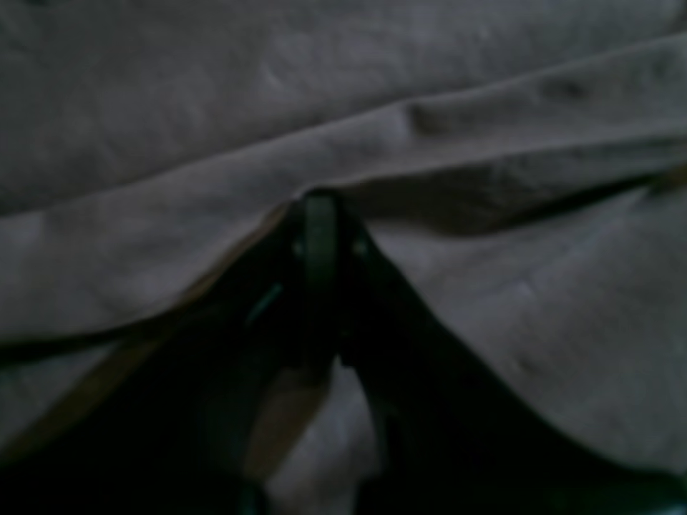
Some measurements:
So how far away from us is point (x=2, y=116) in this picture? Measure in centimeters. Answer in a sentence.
Point (x=2, y=116) has a depth from the camera of 10.3 cm.
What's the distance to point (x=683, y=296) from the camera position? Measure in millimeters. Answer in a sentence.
The distance between the lens and point (x=683, y=296) is 120 mm.
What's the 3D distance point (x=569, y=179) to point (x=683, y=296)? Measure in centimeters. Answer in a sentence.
The estimated distance from point (x=683, y=296) to point (x=569, y=179) is 5.1 cm.
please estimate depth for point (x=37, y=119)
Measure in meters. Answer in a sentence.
Measured from the camera, point (x=37, y=119) is 0.103 m away.
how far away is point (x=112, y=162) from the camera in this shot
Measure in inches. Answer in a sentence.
From where the picture was taken, point (x=112, y=162) is about 4.2 in away.
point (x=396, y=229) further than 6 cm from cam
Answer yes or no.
Yes.
